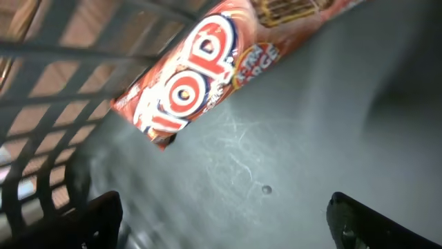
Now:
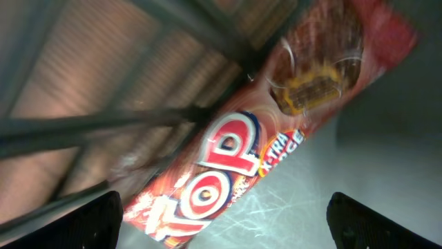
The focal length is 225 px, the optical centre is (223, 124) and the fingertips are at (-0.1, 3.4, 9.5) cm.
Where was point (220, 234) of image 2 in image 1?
[197, 140]
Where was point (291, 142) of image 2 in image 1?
[265, 57]
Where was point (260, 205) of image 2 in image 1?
[234, 119]
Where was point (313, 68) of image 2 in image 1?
out of view
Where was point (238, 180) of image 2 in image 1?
[213, 85]
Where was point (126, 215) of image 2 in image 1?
[117, 104]
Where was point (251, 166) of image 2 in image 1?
[227, 74]
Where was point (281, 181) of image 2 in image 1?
[254, 98]
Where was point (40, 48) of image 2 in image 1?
out of view
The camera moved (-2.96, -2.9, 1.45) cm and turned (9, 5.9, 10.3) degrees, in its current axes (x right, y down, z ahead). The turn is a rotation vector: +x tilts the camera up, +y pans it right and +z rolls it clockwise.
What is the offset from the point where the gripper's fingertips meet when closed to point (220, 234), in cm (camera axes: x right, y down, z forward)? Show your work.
Same point in image 1: (197, 140)
Lens distortion: small
Without the rotation = (197, 140) rotated by (-9, -5.9, -10.3) degrees = (179, 183)
Shift in y = 183 - 234 = -51 px
Pixels from centre = 183 - 124 = 59 px
Depth = (focal length × move down - pixels from centre × move ahead) / shift = (225 × (-2.9) - 59 × 1.45) / (-51) = (-652.5 - 85.55) / (-51) = -738.05 / (-51) = 14.5 cm
Right of the camera = (x - centre x) × depth / focal length = (220 - 223) × 14.5 / 225 = -0.2 cm
Down from the camera = (y - centre y) × depth / focal length = (234 - 124) × 14.5 / 225 = 7.1 cm
From the fingertips = (right, down, depth) - fingertips = (-0.2, 7.1, 14.5) - (-0.1, 3.4, 9.5) = (-0.1, 3.7, 5.0) cm
Is that point where the fingertips would close? no
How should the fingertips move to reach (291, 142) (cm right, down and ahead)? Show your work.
Same point in image 1: (265, 57)
Lens distortion: small
Without the rotation = (265, 57) rotated by (-9, -5.9, -10.3) degrees = (232, 90)
Shift in x = 232 - 291 = -59 px
Pixels from centre = 232 - 223 = 9 px
Depth = (focal length × move right - pixels from centre × move ahead) / shift = (225 × (-2.96) - 9 × 1.45) / (-59) = (-666 - 13.05) / (-59) = -679.05 / (-59) = 11.5 cm
Right of the camera = (x - centre x) × depth / focal length = (291 - 223) × 11.5 / 225 = 3.5 cm
Down from the camera = (y - centre y) × depth / focal length = (142 - 124) × 11.5 / 225 = 0.9 cm
From the fingertips = (right, down, depth) - fingertips = (3.5, 0.9, 11.5) - (-0.1, 3.4, 9.5) = (3.6, -2.5, 2.0) cm
Is that point where the fingertips would close? no
